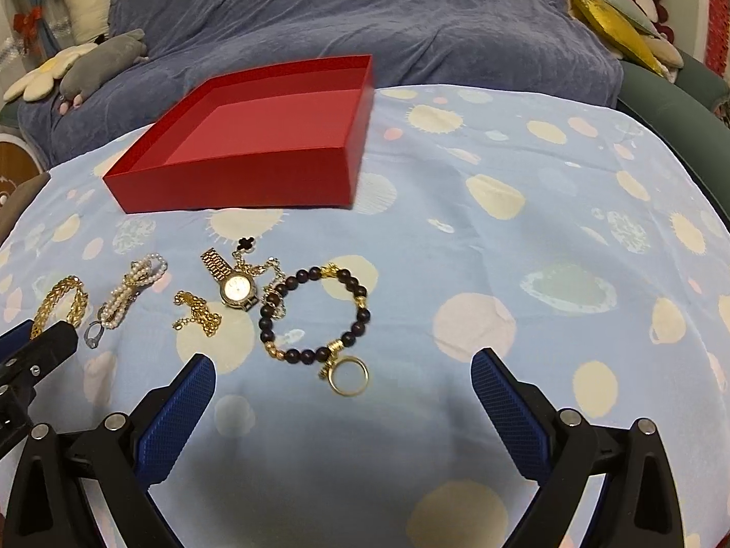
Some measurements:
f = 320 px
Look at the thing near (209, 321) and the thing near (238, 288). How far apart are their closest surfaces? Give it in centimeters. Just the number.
0.9
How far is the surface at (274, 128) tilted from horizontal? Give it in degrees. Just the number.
1
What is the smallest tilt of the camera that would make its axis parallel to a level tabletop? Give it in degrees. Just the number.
53
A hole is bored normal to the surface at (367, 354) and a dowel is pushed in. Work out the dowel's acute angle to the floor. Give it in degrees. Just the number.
90
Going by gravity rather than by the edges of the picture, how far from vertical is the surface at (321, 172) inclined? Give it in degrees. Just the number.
2
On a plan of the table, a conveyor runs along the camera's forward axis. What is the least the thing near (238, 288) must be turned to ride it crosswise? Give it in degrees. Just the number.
37
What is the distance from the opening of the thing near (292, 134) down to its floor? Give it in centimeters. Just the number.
4.7
